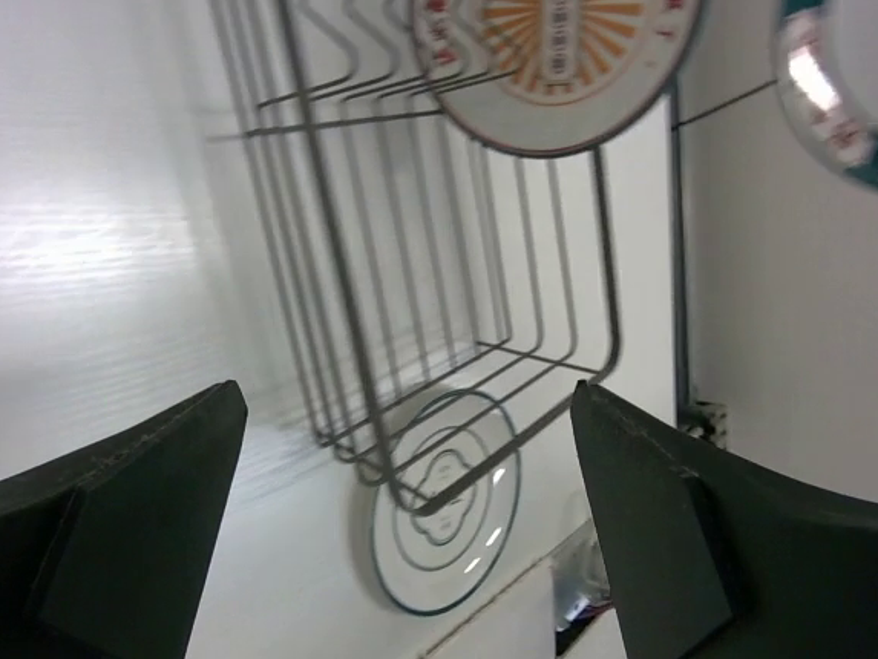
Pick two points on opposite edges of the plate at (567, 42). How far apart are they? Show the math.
True span ≈ 18.6 cm
Edge pixels: (417, 53), (685, 53)
Span in pixels = 685 - 417 = 268 px
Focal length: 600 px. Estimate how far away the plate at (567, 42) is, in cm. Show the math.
Distance = focal length × true span / span in pixels = 600 × 18.6 / 268 = 41.6 cm
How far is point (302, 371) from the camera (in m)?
0.389
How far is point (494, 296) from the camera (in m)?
0.528
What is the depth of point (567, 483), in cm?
64.1
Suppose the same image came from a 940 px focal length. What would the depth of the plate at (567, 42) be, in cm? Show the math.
Distance = focal length × true span / span in pixels = 940 × 18.6 / 268 = 65.2 cm
